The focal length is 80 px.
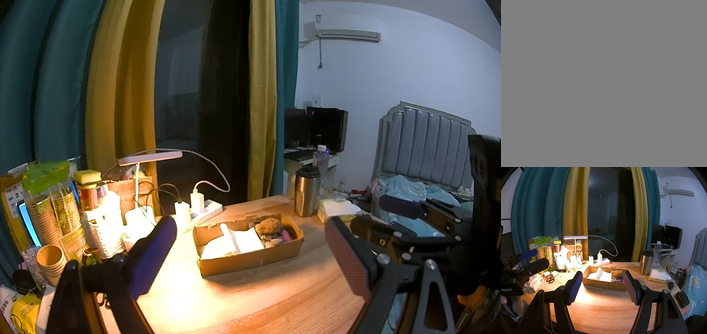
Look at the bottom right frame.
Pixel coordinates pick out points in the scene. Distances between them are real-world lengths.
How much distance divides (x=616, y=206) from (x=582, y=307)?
4.247ft

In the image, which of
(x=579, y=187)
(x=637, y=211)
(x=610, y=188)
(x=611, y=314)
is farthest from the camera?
(x=610, y=188)

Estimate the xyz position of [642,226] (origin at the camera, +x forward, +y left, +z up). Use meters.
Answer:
(0.930, -0.525, 0.336)

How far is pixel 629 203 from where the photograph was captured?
1.083 m

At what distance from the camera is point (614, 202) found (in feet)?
3.499

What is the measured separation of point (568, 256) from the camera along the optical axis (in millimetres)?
645

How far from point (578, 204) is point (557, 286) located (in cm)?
71.8

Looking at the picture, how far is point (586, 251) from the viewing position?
77.8 cm

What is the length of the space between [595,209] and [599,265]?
75.2cm

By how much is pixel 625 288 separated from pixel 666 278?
29.5cm

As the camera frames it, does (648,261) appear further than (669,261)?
No

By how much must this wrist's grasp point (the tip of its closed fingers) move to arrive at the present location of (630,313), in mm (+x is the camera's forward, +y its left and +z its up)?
(123, -119, -235)

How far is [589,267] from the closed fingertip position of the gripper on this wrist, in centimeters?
40.4

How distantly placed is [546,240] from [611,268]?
501 millimetres

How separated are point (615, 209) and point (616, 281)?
1091 mm

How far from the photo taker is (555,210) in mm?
602

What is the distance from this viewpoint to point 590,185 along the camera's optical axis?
823 mm

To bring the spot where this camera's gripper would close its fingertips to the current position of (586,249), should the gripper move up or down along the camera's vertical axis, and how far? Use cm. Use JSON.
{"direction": "up", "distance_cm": 5.5}

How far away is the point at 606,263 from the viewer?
66.5cm

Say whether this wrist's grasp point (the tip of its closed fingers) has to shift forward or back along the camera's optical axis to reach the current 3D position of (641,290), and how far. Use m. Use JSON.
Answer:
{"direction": "back", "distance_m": 0.059}

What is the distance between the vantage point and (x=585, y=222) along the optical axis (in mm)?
672

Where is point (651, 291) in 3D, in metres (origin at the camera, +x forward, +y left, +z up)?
(0.064, -0.051, -0.043)

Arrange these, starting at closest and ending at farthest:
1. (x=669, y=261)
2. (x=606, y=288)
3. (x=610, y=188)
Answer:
(x=606, y=288) → (x=610, y=188) → (x=669, y=261)

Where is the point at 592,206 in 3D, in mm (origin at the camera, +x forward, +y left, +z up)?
(936, 133, 595)

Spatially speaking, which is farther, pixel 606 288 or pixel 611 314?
pixel 606 288

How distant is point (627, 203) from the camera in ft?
3.576

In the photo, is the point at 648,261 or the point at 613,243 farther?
the point at 613,243
